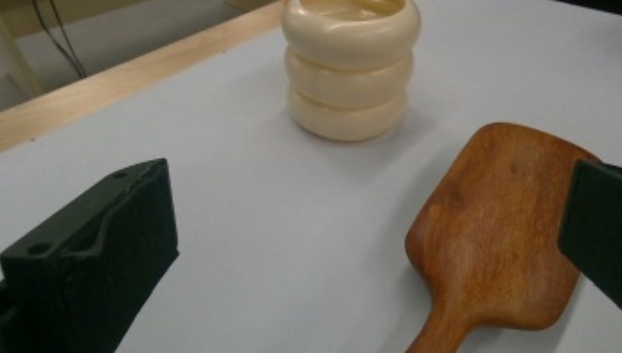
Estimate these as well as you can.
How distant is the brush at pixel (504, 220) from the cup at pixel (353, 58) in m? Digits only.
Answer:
0.140
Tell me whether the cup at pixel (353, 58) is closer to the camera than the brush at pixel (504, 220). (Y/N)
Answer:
N
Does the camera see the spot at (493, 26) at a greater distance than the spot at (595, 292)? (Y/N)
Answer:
Y
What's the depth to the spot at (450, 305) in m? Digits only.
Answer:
0.185
